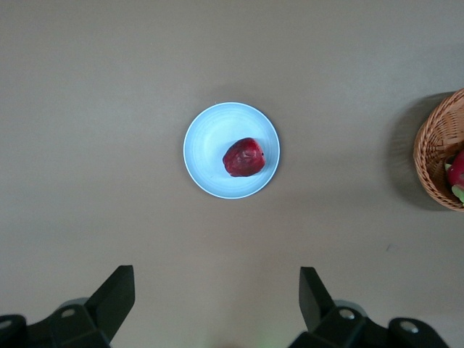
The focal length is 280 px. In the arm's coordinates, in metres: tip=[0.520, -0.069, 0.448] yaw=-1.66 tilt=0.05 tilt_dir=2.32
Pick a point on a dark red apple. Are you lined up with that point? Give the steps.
Dark red apple: pixel (243, 159)
Where the gripper would land: (236, 179)
Offset right in the image ≈ 0.017 m
Offset up in the image ≈ 0.047 m
Image right, in the arm's axes = (cos(yaw), sin(yaw)) = (cos(-1.66), sin(-1.66)) = (-0.089, -0.996)
Image up, in the arm's axes = (-sin(yaw), cos(yaw)) = (0.996, -0.089)
Move = offset right * image right + offset up * image up = 0.017 * (-0.089, -0.996) + 0.047 * (0.996, -0.089) = (0.045, -0.021) m
Target = tip + move = (0.520, -0.069) + (0.045, -0.021) = (0.565, -0.090) m
Distance to move = sqrt(0.045^2 + (-0.021)^2) = 0.050 m
Lined up (within 0.02 m)? 0.050 >= 0.02, so no
